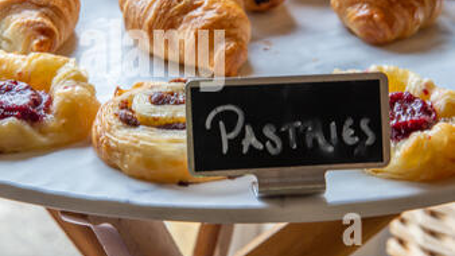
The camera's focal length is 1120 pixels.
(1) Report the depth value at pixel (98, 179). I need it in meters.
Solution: roughly 0.556 m
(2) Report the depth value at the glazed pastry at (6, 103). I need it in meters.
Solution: roughly 0.595 m
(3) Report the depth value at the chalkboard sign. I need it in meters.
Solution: roughly 0.518 m
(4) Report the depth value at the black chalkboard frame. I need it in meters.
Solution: roughly 0.525 m
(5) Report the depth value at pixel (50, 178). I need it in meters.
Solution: roughly 0.555 m
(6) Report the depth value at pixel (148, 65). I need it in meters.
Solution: roughly 0.687 m
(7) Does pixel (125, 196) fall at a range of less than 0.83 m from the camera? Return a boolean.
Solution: true
